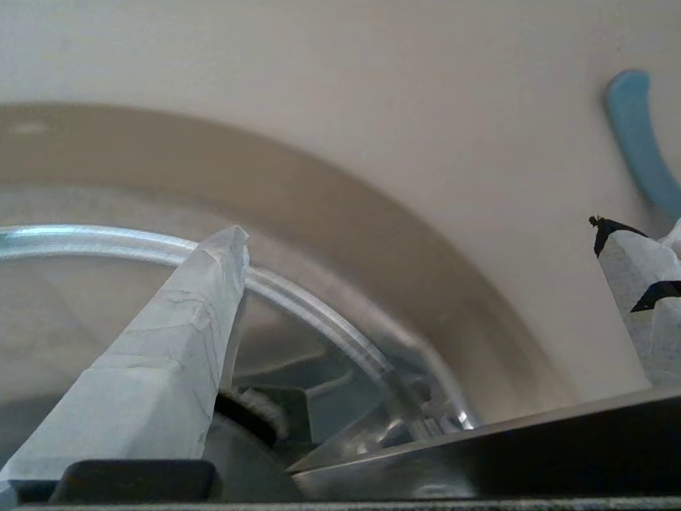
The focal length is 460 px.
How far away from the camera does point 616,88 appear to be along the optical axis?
0.590ft

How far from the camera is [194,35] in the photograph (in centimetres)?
15.4

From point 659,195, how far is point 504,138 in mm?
69

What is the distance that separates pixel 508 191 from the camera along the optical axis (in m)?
0.160

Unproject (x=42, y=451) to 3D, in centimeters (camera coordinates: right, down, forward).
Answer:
(-4.1, 2.7, 6.7)

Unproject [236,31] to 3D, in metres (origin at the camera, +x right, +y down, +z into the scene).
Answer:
(-0.034, -0.075, 0.156)

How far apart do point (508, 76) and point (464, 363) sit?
0.112 m

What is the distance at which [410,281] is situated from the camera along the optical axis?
0.470 ft

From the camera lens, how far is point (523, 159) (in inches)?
6.49

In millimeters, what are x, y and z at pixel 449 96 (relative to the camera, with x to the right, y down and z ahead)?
(41, -59, 166)

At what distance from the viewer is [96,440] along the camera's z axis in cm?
6.7

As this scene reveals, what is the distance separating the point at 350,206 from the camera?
14.6 centimetres

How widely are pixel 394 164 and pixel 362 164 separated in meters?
0.011

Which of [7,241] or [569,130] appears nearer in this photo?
[7,241]

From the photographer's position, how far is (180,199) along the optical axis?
0.135 meters

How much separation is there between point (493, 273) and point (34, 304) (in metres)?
0.133

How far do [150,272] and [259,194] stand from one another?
3.8cm

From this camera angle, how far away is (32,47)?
0.144m

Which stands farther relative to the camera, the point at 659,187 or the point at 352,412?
the point at 659,187

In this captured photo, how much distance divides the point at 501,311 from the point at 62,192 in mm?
133
